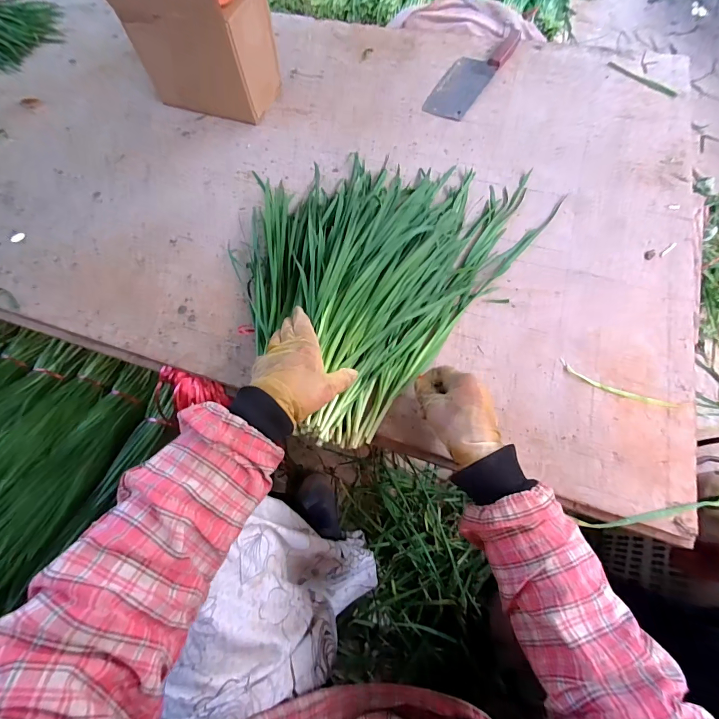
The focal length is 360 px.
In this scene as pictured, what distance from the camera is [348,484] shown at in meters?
0.778

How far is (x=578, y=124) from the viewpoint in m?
0.644

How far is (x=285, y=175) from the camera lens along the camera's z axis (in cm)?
63.2

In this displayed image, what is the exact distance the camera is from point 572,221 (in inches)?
21.88

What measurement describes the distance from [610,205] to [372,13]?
112.6 cm

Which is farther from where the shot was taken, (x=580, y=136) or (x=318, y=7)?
(x=318, y=7)

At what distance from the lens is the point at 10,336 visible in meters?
0.711

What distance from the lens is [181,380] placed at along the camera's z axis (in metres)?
0.487

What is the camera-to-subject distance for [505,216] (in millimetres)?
567

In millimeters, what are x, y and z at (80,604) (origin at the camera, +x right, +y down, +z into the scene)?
(-166, 146, 212)

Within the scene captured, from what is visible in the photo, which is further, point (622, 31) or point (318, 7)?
point (622, 31)

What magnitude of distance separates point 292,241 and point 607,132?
0.592 m

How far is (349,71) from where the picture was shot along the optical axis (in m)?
0.749

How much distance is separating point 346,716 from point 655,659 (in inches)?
10.80

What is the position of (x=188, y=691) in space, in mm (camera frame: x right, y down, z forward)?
(-155, 301, 323)

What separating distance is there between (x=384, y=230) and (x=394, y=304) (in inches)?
4.58

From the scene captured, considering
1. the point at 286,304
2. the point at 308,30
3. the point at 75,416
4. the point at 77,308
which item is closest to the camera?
the point at 286,304

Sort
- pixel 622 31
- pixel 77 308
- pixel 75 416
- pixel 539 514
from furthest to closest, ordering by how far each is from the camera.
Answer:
1. pixel 622 31
2. pixel 75 416
3. pixel 77 308
4. pixel 539 514

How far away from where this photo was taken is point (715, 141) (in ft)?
3.705

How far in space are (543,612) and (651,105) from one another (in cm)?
84.8

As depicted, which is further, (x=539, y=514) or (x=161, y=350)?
(x=161, y=350)

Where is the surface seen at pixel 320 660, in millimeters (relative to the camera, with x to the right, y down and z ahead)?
(-44, 340, 403)

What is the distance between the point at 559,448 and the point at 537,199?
399mm
